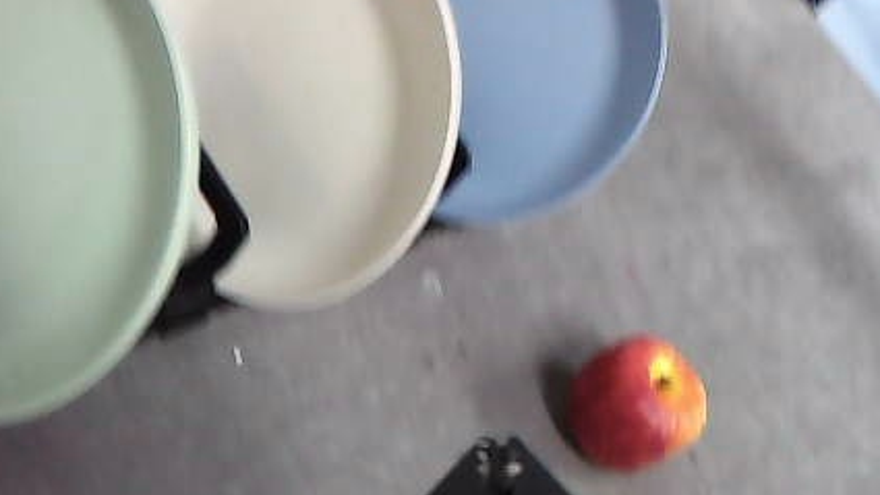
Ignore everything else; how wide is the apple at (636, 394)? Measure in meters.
~0.076 meters
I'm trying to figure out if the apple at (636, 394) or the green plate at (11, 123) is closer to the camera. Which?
The green plate
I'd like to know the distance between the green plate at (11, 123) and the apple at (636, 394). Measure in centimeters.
~31.5 centimeters
